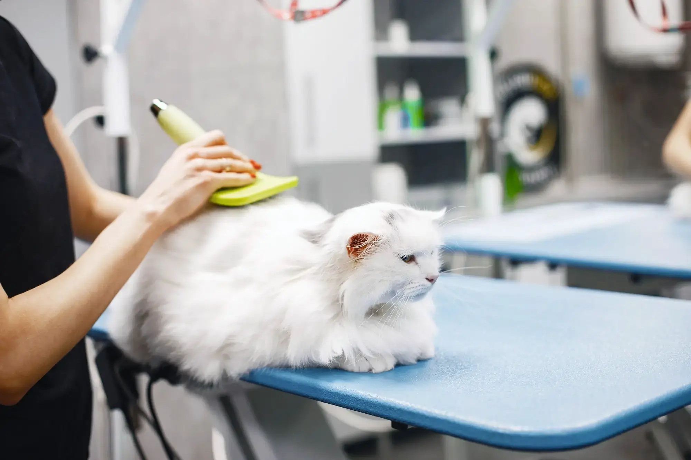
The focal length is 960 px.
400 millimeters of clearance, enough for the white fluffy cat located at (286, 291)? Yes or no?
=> Yes.
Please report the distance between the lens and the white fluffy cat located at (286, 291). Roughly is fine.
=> 1103 millimeters.
